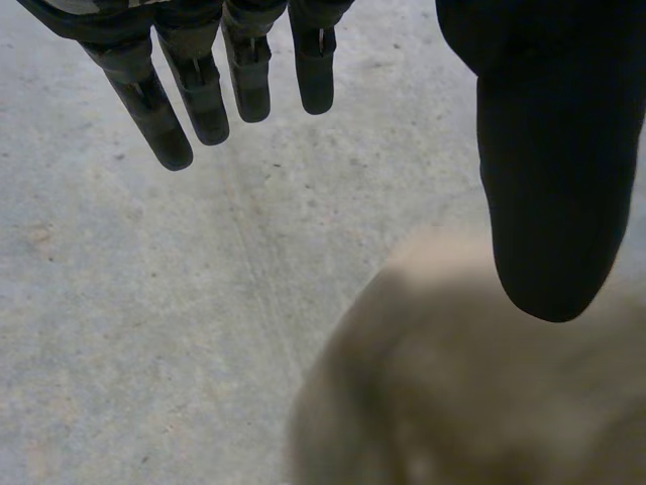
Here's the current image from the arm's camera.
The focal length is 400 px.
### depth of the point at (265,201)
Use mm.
Somewhere near 592mm.

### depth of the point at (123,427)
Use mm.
Somewhere near 484mm.

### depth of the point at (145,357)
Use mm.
Somewhere near 506mm.

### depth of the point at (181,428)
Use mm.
Somewhere near 502mm.

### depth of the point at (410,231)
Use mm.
Somewhere near 655mm.

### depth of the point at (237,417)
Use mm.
Somewhere near 524mm.

